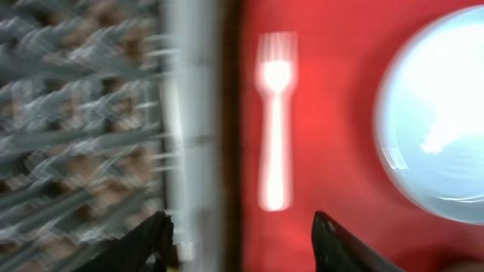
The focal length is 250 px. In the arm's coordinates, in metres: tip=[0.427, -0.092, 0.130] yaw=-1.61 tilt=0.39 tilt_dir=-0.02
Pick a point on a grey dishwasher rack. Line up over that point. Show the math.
Grey dishwasher rack: pixel (82, 129)
Going straight down, the gripper lands at: (242, 164)
Gap right in the picture ≈ -0.138 m
Gap up in the picture ≈ 0.032 m
Picture right, in the arm's axes = (cos(yaw), sin(yaw)) = (cos(-1.61), sin(-1.61)) = (-0.039, -0.999)
Picture up, in the arm's axes = (-sin(yaw), cos(yaw)) = (0.999, -0.039)
Move = gap right × picture right + gap up × picture up = -0.138 × (-0.039, -0.999) + 0.032 × (0.999, -0.039) = (0.037, 0.137) m
Target = tip + move = (0.427, -0.092) + (0.037, 0.137) = (0.464, 0.045) m
Distance to move = √(0.037² + 0.137²) = 0.142 m
Lined up already (within 0.02 m)? 0.142 ≥ 0.02, so no
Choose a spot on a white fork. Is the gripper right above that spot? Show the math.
White fork: pixel (276, 120)
Going straight down, the gripper lands at: (242, 164)
Gap right in the picture ≈ 0.029 m
Gap up in the picture ≈ 0.040 m
Picture right, in the arm's axes = (cos(yaw), sin(yaw)) = (cos(-1.61), sin(-1.61)) = (-0.039, -0.999)
Picture up, in the arm's axes = (-sin(yaw), cos(yaw)) = (0.999, -0.039)
Move = gap right × picture right + gap up × picture up = 0.029 × (-0.039, -0.999) + 0.040 × (0.999, -0.039) = (0.039, -0.031) m
Target = tip + move = (0.427, -0.092) + (0.039, -0.031) = (0.466, -0.123) m
Distance to move = √(0.039² + (-0.031)²) = 0.050 m
Lined up (within 0.02 m)? 0.050 ≥ 0.02, so no
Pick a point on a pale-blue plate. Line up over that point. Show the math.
Pale-blue plate: pixel (439, 113)
Going straight down, the gripper lands at: (242, 164)
Gap right in the picture ≈ 0.178 m
Gap up in the picture ≈ 0.048 m
Picture right, in the arm's axes = (cos(yaw), sin(yaw)) = (cos(-1.61), sin(-1.61)) = (-0.039, -0.999)
Picture up, in the arm's axes = (-sin(yaw), cos(yaw)) = (0.999, -0.039)
Move = gap right × picture right + gap up × picture up = 0.178 × (-0.039, -0.999) + 0.048 × (0.999, -0.039) = (0.041, -0.180) m
Target = tip + move = (0.427, -0.092) + (0.041, -0.180) = (0.468, -0.272) m
Distance to move = √(0.041² + (-0.180)²) = 0.185 m
Lined up already (within 0.02 m)? 0.185 ≥ 0.02, so no
